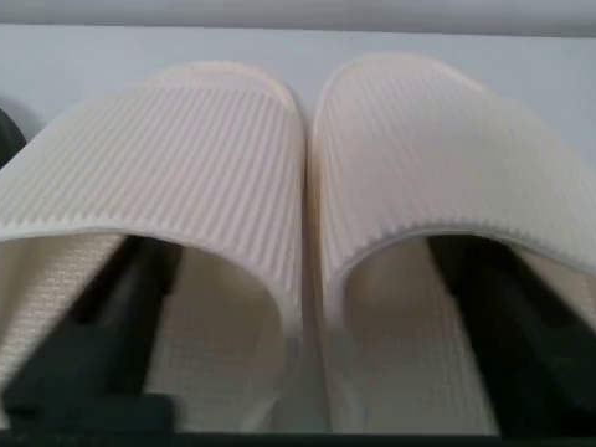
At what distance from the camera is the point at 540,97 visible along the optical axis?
24.8 cm

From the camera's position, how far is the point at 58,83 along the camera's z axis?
224 mm

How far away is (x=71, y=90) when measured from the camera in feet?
0.73

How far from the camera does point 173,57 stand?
246 mm

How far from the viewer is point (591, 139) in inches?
9.08

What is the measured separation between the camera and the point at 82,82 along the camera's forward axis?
0.740ft
